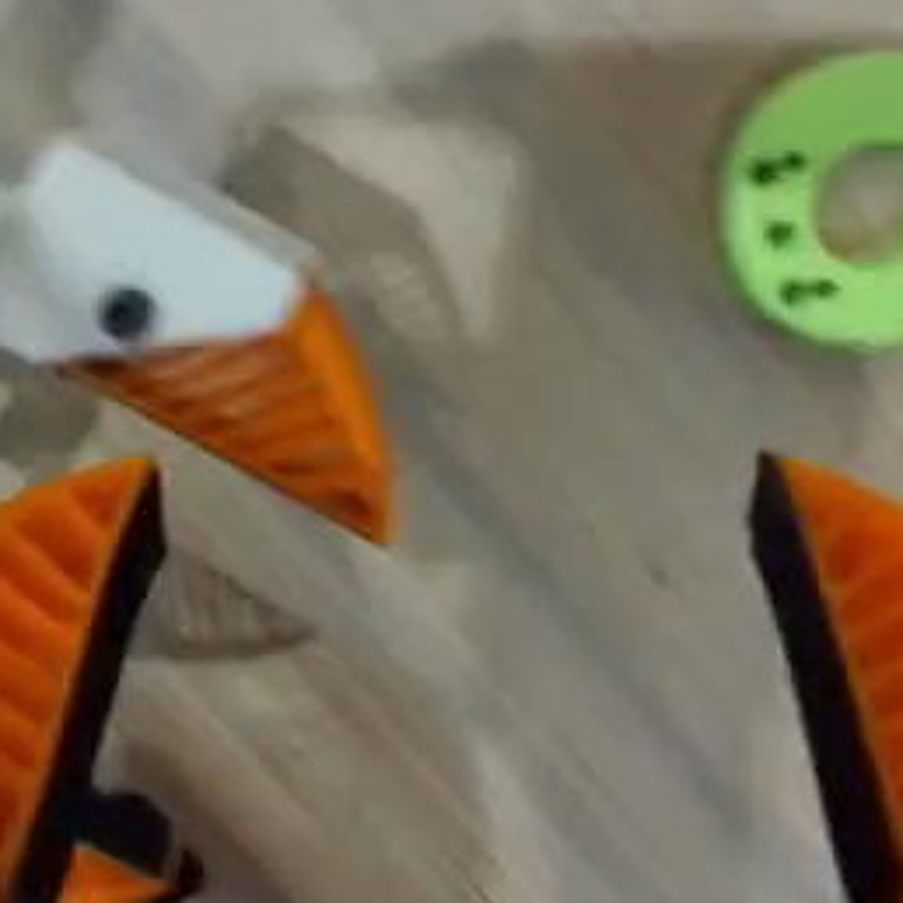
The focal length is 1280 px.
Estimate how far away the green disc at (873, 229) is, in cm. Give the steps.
Physical size: about 8.7 cm
Edges: (873, 54), (873, 348)
Size in the image = 348 - 54 = 294 px
Depth = focal length * physical size / size in the image = 1280 * 8.7 / 294 = 37.9 cm
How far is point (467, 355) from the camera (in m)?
0.420
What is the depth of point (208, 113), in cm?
40.4
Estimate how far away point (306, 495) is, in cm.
25.7
